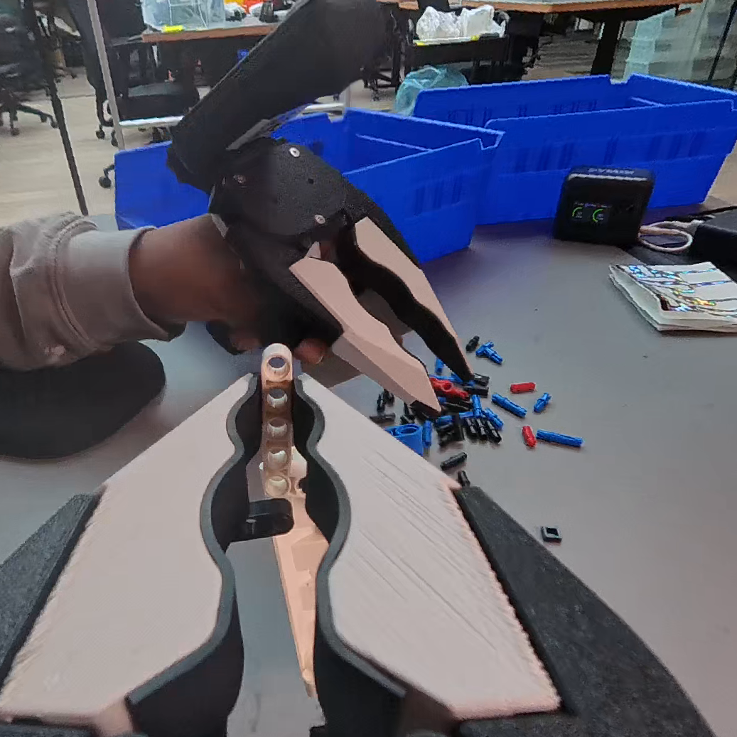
Question: Give me the depth of the black pin at (268, 515).
(1) 0.281 meters
(2) 0.616 meters
(3) 0.128 meters
(4) 0.059 meters
Answer: (3)

Question: Estimate the distance between the camera and the booklet at (693, 293).
(1) 0.267 meters
(2) 0.495 meters
(3) 0.919 meters
Answer: (2)

Question: Looking at this photo, is the spot at (101, 266) or the spot at (709, 689) farther from where the picture was taken?
(1) the spot at (101, 266)
(2) the spot at (709, 689)
Answer: (1)

Question: Give me the depth of the spot at (485, 508).
(1) 0.094 meters
(2) 0.200 meters
Answer: (1)

Question: Give me the direct distance from the black pin at (268, 515) to the spot at (101, 266).
(1) 0.244 meters
(2) 0.446 meters
Answer: (1)

Question: For the spot at (694, 270) and the spot at (73, 236), how much farther from the camera is the first?
(1) 0.953 meters
(2) 0.442 meters
(3) 0.205 meters
(4) 0.095 meters
Answer: (3)

